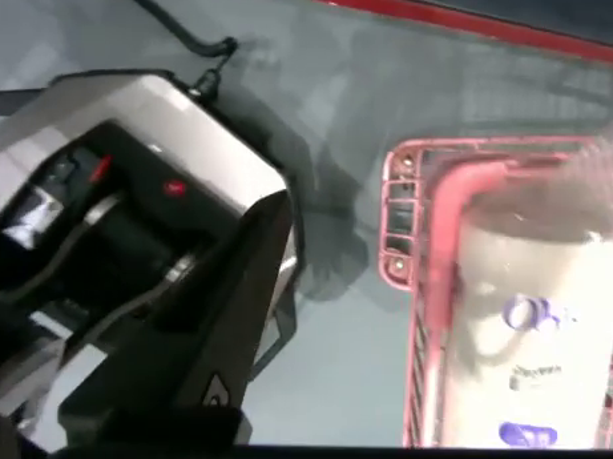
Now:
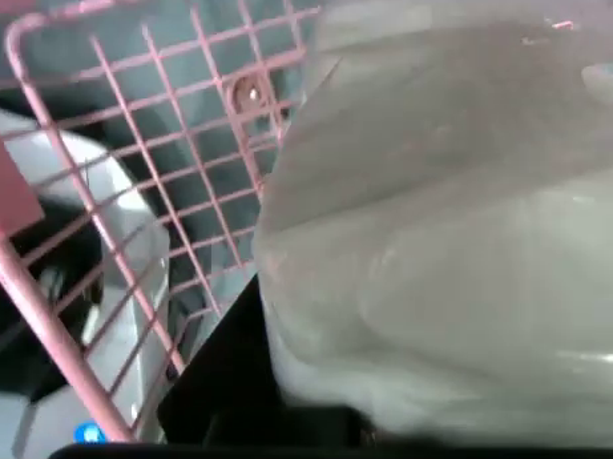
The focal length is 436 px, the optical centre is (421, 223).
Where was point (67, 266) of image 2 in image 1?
[201, 259]
